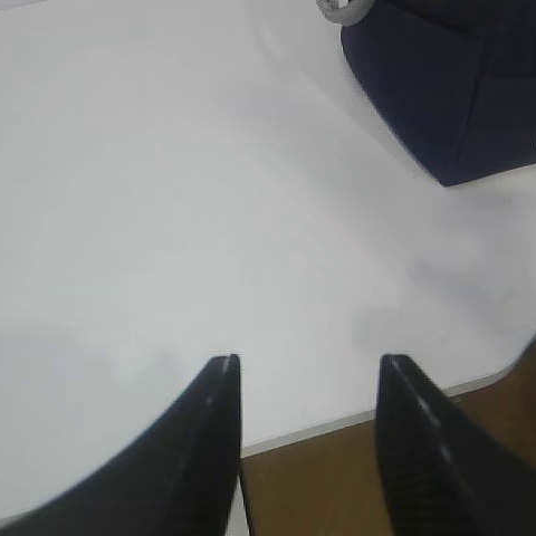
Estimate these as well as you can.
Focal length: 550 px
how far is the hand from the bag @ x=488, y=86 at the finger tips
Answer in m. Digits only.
0.310

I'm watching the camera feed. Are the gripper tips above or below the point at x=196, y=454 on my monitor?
above

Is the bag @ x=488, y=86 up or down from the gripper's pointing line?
up

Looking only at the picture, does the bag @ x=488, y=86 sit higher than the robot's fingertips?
yes

